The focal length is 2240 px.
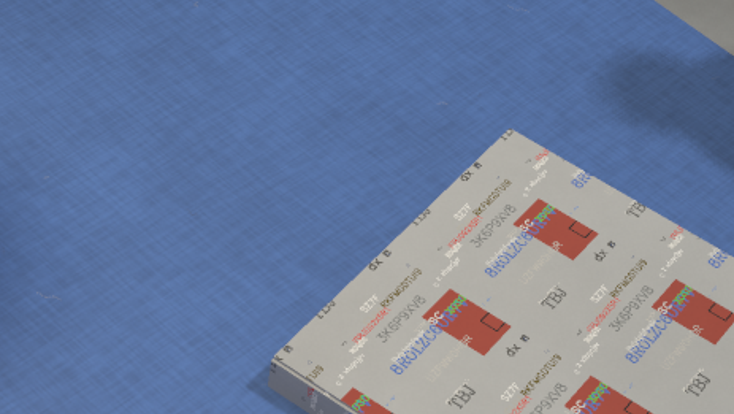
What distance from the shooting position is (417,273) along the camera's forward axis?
686mm

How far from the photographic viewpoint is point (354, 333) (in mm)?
666

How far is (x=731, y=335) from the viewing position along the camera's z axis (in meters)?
0.685

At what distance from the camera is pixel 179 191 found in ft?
2.346

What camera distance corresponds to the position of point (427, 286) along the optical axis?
683 millimetres

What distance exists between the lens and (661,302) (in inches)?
27.19

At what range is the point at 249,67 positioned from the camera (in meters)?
0.759

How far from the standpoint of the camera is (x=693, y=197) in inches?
29.22

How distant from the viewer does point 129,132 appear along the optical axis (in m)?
0.730
